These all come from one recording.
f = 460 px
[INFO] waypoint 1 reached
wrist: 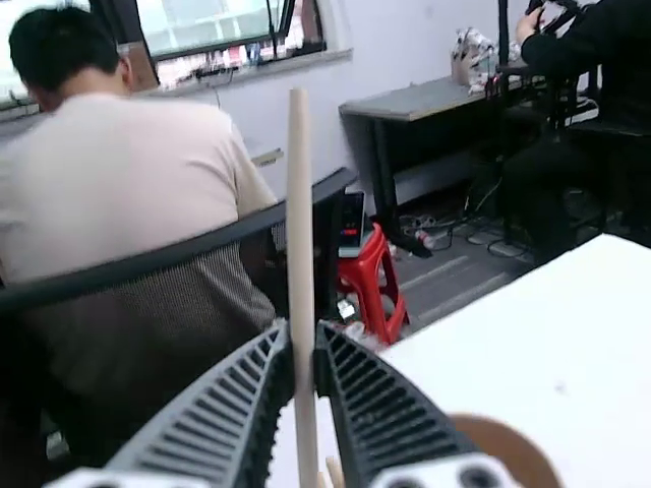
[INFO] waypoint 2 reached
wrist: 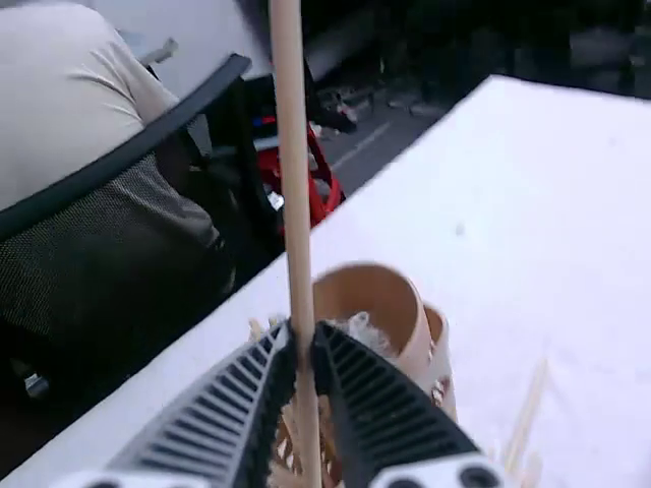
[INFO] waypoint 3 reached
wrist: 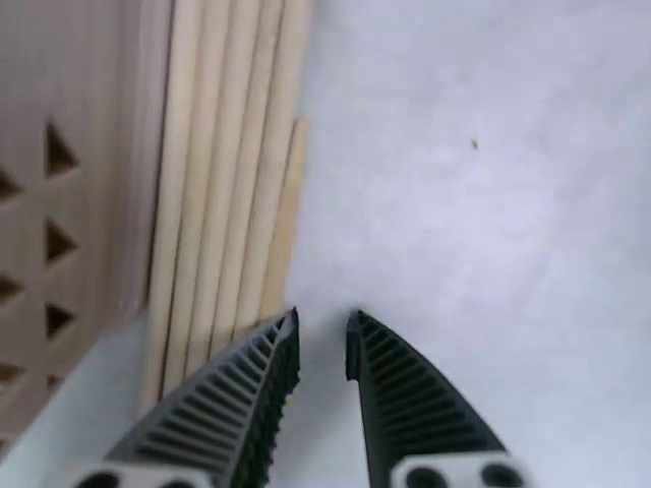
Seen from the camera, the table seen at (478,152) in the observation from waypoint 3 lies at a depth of 10 centimetres.
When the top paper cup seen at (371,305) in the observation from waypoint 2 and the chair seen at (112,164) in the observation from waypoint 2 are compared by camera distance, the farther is the chair.
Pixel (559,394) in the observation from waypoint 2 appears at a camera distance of 35 centimetres.
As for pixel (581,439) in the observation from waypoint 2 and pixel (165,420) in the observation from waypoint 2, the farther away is pixel (581,439) in the observation from waypoint 2.
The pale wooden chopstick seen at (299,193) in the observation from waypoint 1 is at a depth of 11 centimetres.
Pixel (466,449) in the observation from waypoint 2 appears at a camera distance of 9 centimetres.
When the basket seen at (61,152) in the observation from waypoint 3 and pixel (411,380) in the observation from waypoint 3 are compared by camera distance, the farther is pixel (411,380) in the observation from waypoint 3.
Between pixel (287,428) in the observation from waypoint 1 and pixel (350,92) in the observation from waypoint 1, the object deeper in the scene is pixel (350,92) in the observation from waypoint 1.
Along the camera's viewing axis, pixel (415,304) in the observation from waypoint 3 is 12 centimetres out.
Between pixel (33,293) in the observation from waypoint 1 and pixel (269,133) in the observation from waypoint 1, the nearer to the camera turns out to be pixel (33,293) in the observation from waypoint 1.
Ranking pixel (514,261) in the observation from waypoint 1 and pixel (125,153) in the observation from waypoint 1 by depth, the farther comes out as pixel (514,261) in the observation from waypoint 1.
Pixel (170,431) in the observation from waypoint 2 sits 9 centimetres from the camera.
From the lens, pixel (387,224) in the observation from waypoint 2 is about 52 centimetres away.
